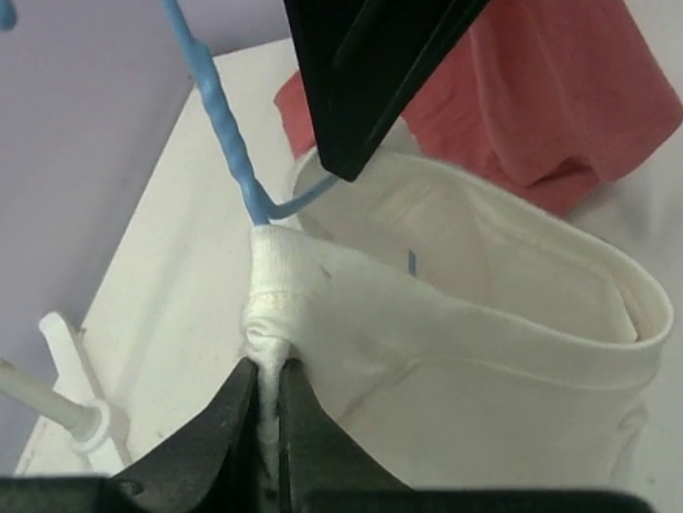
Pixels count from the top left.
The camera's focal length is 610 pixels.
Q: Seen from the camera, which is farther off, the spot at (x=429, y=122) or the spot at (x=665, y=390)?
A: The spot at (x=429, y=122).
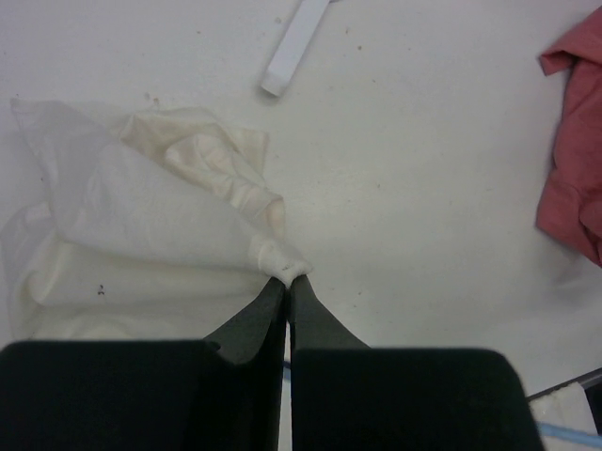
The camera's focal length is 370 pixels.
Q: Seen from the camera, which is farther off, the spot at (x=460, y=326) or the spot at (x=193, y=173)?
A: The spot at (x=460, y=326).
